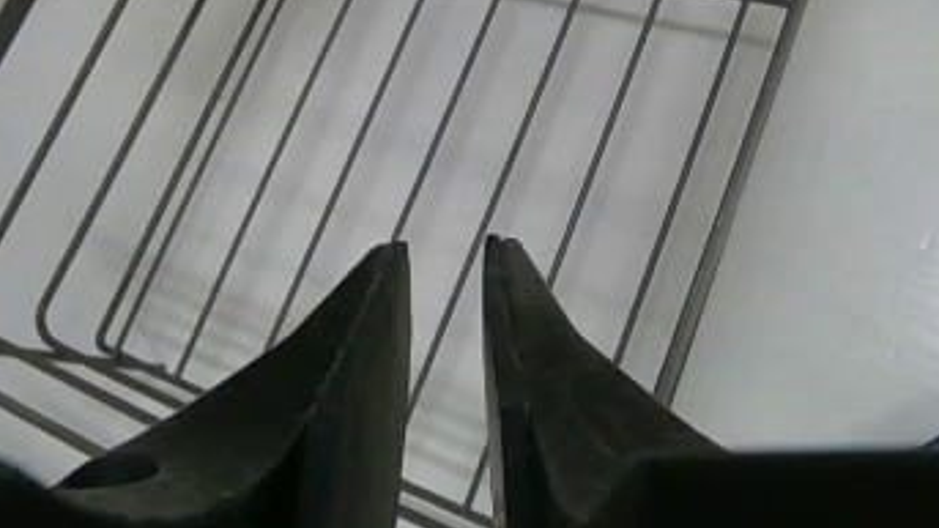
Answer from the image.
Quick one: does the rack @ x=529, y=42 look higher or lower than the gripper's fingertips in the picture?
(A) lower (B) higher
B
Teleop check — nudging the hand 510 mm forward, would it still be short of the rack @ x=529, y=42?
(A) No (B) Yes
A
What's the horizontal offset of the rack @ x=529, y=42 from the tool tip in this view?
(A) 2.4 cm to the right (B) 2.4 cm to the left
A
